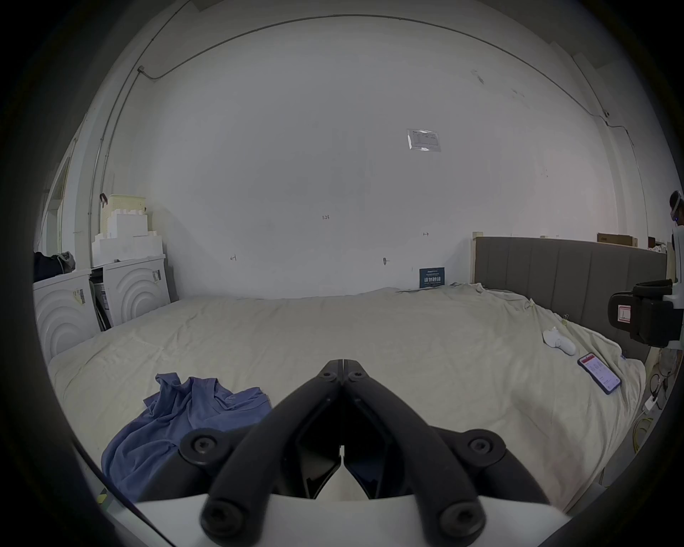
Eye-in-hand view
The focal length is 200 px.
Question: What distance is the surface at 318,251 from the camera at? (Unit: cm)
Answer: 119.2 centimetres

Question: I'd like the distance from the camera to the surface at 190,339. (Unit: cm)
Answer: 57.7 centimetres

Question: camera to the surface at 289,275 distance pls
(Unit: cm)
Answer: 121.8 centimetres

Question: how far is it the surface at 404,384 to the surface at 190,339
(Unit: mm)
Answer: 716 millimetres

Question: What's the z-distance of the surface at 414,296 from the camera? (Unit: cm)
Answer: 99.4 centimetres

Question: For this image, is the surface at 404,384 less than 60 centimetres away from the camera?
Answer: yes

